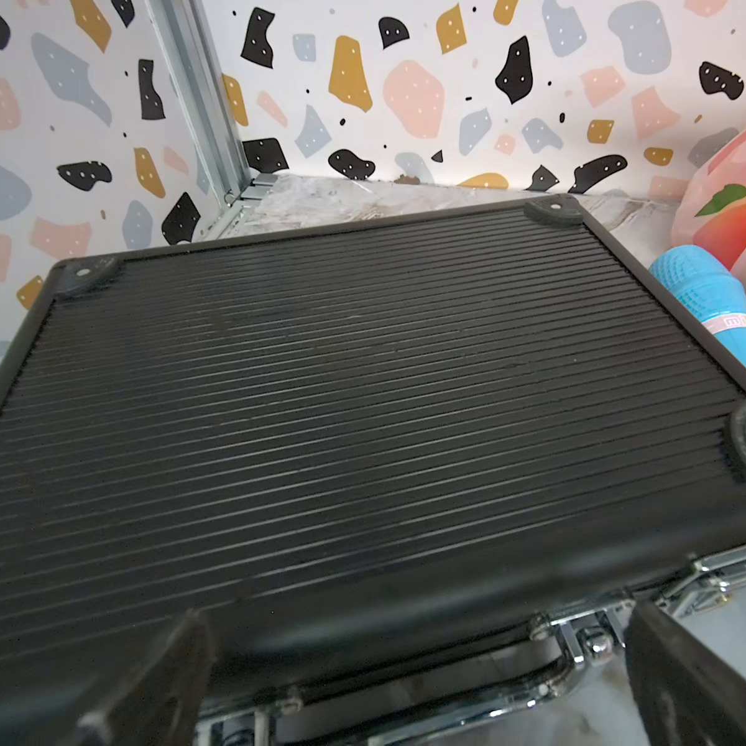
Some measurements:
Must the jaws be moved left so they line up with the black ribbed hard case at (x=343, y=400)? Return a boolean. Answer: True
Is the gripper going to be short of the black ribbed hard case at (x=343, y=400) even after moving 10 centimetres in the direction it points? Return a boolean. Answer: False
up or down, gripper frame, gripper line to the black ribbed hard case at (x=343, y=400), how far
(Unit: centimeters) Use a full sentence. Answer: To bring the jaws onto the black ribbed hard case at (x=343, y=400) vertically in the wrist view, the gripper should travel 1.4 centimetres up.
